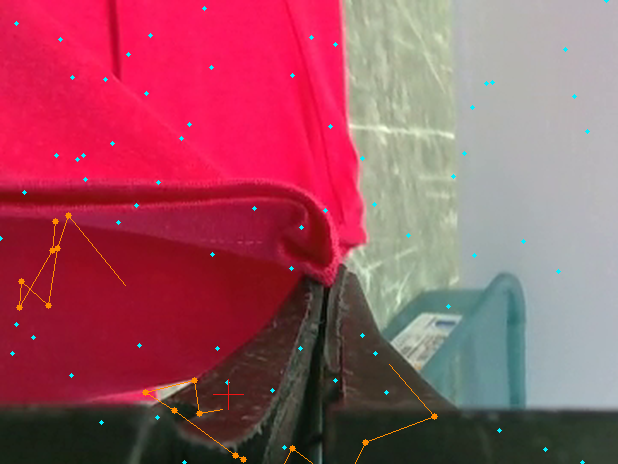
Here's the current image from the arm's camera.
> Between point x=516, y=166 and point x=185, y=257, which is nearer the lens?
Point x=185, y=257.
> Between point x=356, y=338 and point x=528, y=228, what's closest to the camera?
Point x=356, y=338.
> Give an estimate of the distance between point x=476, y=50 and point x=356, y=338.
Approx. 60.2 cm.
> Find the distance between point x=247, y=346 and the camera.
Approx. 10.1 cm.
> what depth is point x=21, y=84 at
Approx. 26.1 cm.
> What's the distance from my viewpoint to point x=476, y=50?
Approx. 65.0 cm.
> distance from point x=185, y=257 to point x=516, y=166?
Approx. 53.6 cm.
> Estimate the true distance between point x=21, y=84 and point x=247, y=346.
Approx. 20.2 cm.
